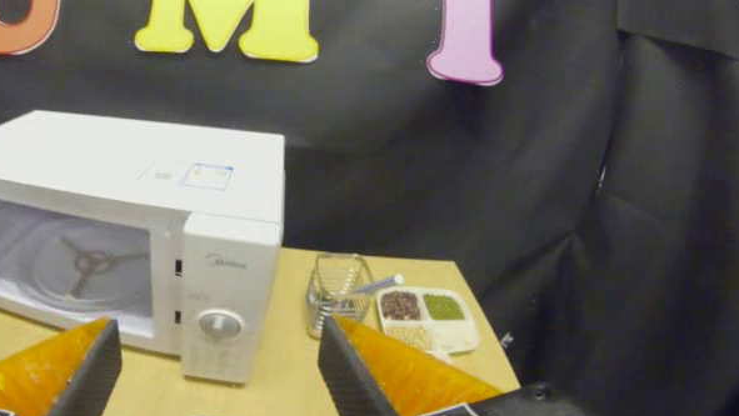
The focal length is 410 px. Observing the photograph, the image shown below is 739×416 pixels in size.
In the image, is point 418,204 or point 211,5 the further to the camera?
point 418,204

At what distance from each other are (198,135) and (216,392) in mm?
379

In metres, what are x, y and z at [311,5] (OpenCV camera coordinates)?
(-0.080, -0.432, 0.671)

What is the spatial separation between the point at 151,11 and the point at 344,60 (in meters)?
0.394

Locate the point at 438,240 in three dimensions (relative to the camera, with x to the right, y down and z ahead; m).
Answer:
(0.162, 0.084, 0.914)

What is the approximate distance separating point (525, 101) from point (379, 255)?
499 millimetres

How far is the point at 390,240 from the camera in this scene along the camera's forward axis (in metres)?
0.897

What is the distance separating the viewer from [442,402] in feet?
0.325

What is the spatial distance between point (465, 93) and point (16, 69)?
91.5cm

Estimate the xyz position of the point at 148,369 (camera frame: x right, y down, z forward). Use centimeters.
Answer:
(-23.0, 22.1, 37.5)

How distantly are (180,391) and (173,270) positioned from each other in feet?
0.579

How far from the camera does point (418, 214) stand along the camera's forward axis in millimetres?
878

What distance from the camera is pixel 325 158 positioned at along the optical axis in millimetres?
794

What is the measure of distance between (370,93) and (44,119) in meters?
0.592

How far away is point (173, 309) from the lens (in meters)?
0.346

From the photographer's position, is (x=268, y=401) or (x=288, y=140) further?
(x=288, y=140)

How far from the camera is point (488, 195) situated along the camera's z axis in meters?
0.882

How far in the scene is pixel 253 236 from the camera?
0.297m

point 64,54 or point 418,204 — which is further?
point 418,204

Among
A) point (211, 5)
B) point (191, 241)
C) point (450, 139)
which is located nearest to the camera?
point (191, 241)

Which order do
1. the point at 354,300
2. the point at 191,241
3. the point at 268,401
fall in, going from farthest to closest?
the point at 354,300
the point at 268,401
the point at 191,241

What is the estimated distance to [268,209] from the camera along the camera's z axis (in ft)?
1.110

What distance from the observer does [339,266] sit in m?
0.571
